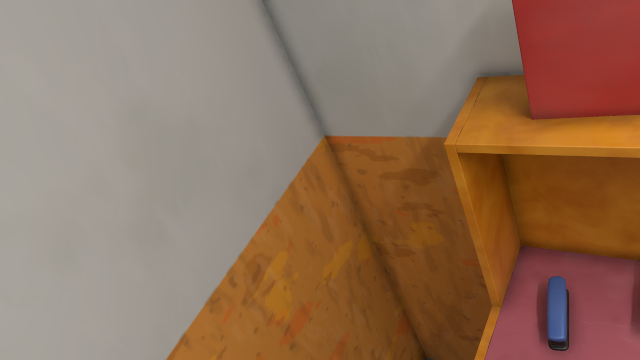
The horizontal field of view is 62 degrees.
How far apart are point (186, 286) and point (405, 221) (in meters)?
0.664

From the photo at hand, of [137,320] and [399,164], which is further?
[399,164]

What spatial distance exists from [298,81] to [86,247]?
2.059ft

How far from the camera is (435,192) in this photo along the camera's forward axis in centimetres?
132.4

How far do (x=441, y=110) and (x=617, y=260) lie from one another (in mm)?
504

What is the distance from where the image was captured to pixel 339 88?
1.227 m

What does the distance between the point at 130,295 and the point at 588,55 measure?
822mm

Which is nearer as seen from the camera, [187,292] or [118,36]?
[118,36]

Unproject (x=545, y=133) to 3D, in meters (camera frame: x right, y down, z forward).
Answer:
(0.354, -0.073, 0.840)

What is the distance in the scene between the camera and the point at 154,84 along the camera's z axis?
0.941 meters

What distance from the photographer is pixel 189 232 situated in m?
1.025

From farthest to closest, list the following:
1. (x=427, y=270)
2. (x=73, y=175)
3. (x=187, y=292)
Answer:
(x=427, y=270)
(x=187, y=292)
(x=73, y=175)

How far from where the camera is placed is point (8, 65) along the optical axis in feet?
2.438

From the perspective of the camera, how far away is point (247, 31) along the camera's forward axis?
112.1 cm

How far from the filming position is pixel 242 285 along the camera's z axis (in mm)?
1154

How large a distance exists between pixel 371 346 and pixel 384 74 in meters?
0.889

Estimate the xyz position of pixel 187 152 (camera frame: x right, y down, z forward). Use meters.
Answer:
(-0.250, -0.052, 1.010)

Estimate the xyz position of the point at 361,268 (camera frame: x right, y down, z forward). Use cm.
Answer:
(12.1, 25.8, 156.1)

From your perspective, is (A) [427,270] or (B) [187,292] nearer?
(B) [187,292]

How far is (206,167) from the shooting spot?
1050mm

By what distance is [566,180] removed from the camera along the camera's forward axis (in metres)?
1.081

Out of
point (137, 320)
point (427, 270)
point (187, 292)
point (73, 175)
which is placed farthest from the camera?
point (427, 270)

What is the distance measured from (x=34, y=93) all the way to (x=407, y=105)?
28.43 inches
